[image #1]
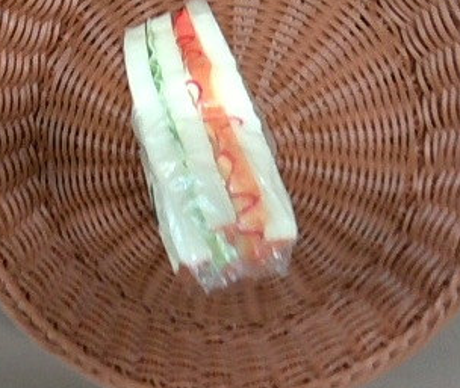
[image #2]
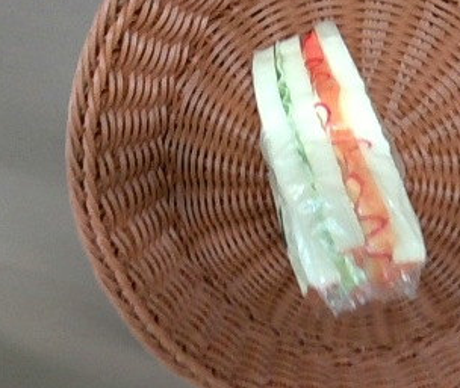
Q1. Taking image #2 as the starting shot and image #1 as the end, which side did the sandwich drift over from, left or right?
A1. Right.

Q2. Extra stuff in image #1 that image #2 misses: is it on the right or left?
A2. Right.

